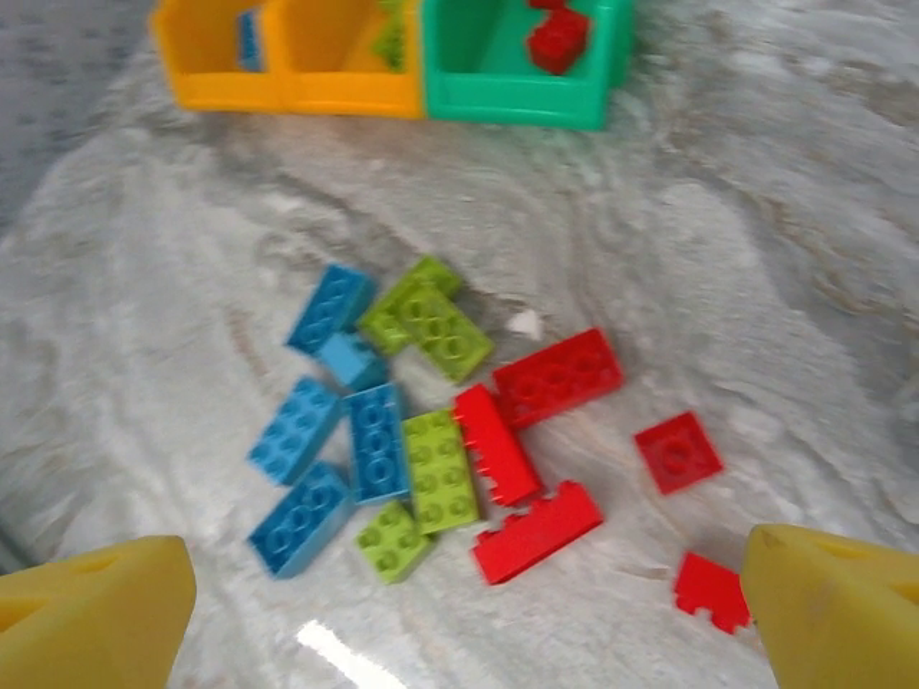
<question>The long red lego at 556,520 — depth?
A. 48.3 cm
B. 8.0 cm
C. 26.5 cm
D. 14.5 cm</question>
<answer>C.</answer>
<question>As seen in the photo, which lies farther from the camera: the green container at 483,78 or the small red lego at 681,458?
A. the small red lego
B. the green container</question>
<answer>B.</answer>
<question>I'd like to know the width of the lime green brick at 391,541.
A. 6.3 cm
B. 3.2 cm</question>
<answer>B.</answer>
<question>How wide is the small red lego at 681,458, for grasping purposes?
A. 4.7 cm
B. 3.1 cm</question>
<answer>B.</answer>
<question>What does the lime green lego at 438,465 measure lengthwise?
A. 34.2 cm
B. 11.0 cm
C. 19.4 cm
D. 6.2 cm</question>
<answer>D.</answer>
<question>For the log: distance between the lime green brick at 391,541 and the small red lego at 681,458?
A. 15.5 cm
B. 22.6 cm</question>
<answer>A.</answer>
